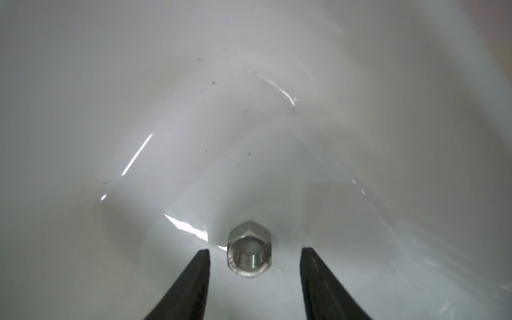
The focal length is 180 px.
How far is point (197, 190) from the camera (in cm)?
10.0
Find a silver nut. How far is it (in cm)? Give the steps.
Location: (249, 244)
Edge pixels: (227, 249), (271, 249)
Size in the image = 271 - 227 = 44 px
True size: about 2.4 cm
Distance = focal length * true size / size in the image = 180 * 2.4 / 44 = 9.8 cm
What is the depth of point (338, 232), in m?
0.105
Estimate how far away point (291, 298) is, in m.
0.114
